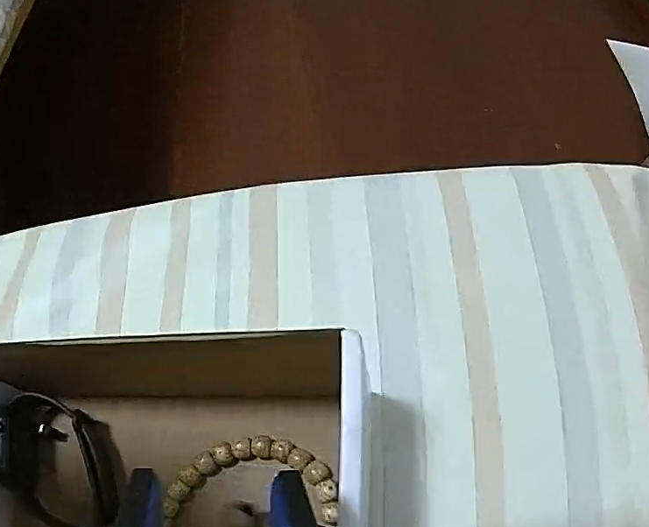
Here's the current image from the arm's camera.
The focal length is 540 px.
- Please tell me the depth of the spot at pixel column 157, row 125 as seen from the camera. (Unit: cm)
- About 94.7 centimetres.
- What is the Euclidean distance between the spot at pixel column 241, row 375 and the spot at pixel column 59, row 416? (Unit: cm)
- About 10.5 centimetres.
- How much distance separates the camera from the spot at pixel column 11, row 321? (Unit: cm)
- About 26.1 centimetres.
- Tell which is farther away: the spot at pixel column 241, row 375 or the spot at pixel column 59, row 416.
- The spot at pixel column 59, row 416.
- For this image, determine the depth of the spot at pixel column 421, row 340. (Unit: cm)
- About 22.6 centimetres.
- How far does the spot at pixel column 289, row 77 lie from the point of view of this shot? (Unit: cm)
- About 95.0 centimetres.
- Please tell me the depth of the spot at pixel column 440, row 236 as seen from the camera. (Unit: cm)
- About 24.9 centimetres.
